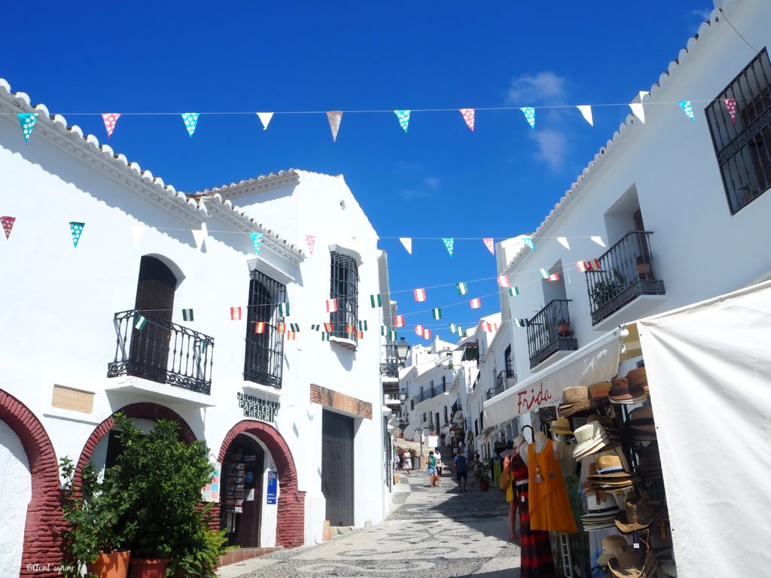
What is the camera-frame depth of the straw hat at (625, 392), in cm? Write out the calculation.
Edge pixels: (608, 391), (648, 391)
True size across the view ≈ 30.7 cm
Apparent size = 648 - 608 = 40 px
Focal length ≈ 630 px
Distance = focal length × true size / apparent size = 630 × 30.7 / 40 = 483.5 cm
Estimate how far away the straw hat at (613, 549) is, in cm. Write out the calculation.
Edge pixels: (601, 546), (629, 546)
True size across the view ≈ 20.3 cm
Apparent size = 629 - 601 = 28 px
Distance = focal length × true size / apparent size = 630 × 20.3 / 28 = 456.8 cm
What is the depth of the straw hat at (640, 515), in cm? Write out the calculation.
Edge pixels: (615, 516), (659, 516)
True size across the view ≈ 31.8 cm
Apparent size = 659 - 615 = 44 px
Distance = focal length × true size / apparent size = 630 × 31.8 / 44 = 455.3 cm
